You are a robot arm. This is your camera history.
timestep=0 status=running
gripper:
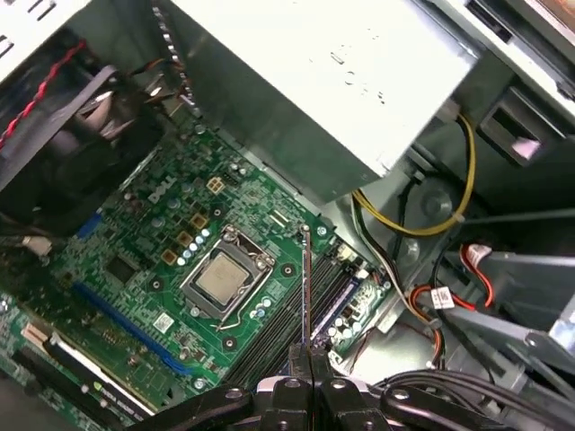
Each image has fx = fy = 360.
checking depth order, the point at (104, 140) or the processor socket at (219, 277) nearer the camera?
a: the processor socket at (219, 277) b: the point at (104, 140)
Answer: b
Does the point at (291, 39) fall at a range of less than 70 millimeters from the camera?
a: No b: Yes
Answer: a
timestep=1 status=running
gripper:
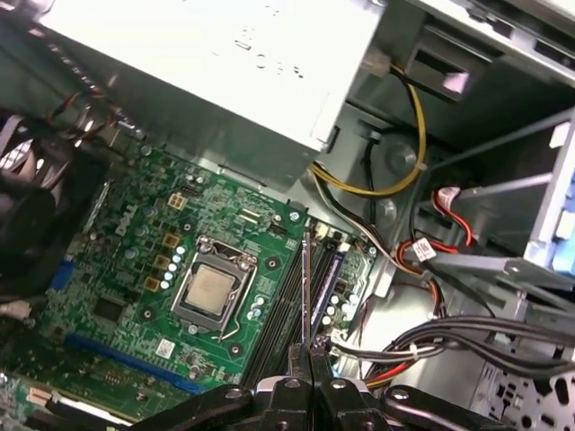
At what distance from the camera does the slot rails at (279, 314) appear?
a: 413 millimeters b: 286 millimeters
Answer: b
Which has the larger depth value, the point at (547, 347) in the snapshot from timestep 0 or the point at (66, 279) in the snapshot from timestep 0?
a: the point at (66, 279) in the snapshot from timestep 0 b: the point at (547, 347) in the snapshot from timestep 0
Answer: a
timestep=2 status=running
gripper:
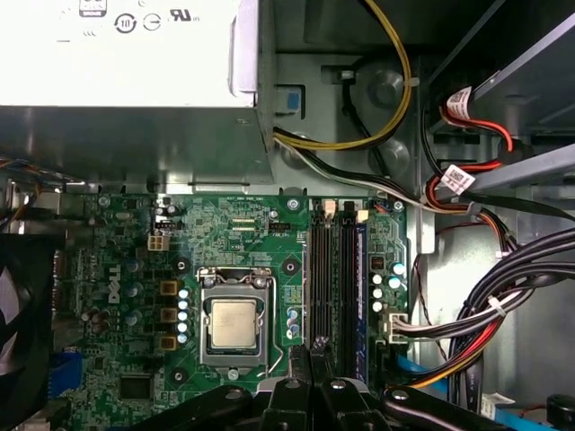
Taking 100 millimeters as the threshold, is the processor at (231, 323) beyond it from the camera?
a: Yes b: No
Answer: a
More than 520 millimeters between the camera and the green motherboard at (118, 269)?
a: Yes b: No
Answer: b
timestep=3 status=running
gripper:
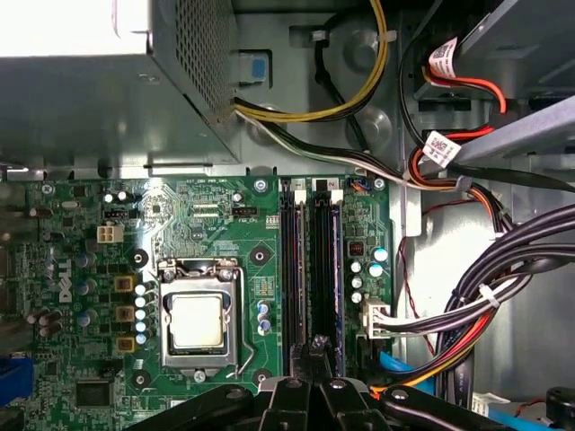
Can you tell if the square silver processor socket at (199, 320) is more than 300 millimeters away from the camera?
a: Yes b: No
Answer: b
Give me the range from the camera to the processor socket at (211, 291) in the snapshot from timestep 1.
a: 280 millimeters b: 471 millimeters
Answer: a
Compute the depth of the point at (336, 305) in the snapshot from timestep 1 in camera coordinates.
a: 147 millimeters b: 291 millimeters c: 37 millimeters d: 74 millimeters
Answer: b
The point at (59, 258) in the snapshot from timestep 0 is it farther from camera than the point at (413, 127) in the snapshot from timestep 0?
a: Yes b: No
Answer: a
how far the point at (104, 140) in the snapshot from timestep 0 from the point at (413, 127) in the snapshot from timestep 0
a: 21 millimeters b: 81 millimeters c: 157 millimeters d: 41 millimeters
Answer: c
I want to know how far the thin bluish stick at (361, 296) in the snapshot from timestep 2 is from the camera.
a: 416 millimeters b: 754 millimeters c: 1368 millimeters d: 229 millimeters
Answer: d
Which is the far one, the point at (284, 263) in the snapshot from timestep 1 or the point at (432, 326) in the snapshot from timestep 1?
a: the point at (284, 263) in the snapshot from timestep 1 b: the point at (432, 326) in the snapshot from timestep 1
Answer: a
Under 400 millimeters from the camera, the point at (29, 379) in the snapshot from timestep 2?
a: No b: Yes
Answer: b
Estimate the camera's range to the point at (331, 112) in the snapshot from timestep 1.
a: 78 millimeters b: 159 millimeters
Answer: b
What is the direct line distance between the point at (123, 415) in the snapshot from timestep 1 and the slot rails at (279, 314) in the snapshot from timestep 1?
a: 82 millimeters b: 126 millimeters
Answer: b
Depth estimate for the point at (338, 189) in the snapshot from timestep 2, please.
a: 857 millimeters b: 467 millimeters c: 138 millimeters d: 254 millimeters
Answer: d
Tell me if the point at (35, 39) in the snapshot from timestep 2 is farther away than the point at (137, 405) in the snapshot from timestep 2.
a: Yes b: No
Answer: b
